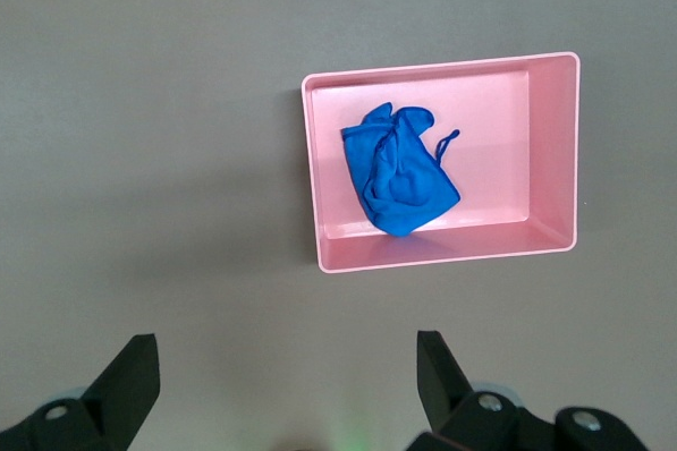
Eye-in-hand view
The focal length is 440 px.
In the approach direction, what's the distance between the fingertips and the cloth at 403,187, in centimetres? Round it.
Approx. 42 centimetres.
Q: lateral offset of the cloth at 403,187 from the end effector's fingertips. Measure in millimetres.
130 millimetres right.
